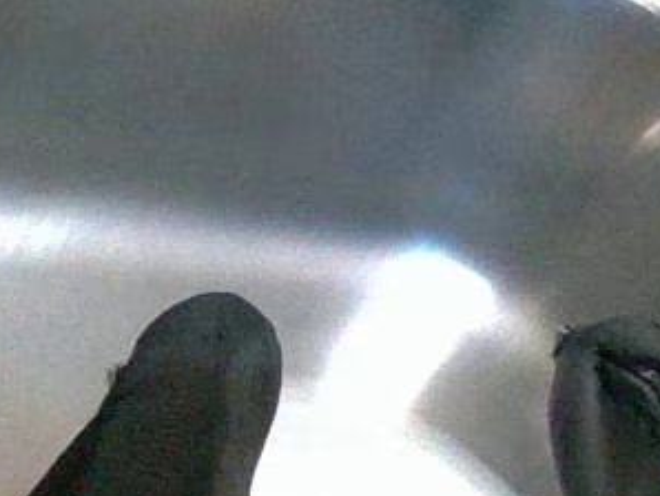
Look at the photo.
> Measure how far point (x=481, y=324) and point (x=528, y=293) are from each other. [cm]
About 2 cm
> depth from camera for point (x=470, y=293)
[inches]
About 14 in
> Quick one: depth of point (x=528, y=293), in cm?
About 35 cm
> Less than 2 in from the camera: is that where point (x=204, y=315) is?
No
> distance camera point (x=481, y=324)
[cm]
About 35 cm
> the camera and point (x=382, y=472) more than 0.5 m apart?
No
